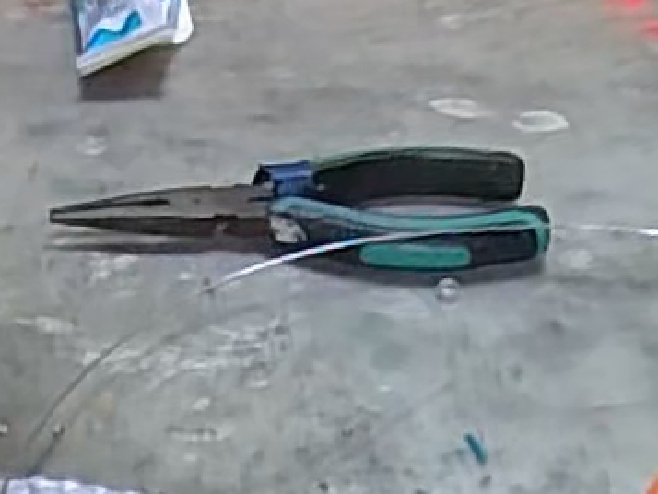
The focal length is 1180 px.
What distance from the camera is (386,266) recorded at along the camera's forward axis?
0.389m

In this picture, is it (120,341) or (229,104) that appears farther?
(229,104)

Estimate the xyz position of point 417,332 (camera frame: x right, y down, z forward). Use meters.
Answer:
(0.026, 0.025, 0.370)

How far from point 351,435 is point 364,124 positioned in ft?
0.570

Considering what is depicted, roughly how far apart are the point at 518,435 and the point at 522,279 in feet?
0.234

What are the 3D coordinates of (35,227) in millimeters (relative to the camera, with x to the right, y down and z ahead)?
(-99, -6, 391)

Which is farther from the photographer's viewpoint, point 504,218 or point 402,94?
point 402,94

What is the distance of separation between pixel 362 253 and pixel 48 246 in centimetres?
10.3

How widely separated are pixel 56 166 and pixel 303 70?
0.126 m

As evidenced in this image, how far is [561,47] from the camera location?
0.539 metres

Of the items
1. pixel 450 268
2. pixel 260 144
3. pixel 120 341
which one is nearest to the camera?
pixel 120 341

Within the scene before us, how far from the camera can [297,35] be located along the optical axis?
53.4 cm

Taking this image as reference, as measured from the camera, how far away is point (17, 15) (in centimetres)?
53.3

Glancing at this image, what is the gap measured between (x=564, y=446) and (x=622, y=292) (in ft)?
0.254

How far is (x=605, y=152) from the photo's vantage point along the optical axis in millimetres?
469

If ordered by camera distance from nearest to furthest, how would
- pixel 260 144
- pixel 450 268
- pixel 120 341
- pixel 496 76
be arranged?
pixel 120 341
pixel 450 268
pixel 260 144
pixel 496 76

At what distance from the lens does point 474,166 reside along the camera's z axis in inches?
16.75

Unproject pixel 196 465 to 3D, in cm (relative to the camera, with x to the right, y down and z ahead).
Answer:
(-3.6, 5.8, 31.8)

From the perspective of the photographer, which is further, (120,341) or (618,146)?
(618,146)

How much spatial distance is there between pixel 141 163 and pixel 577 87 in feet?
0.632

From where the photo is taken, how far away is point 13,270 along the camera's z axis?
376mm

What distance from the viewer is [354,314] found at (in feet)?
1.230

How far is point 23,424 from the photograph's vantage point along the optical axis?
319 mm
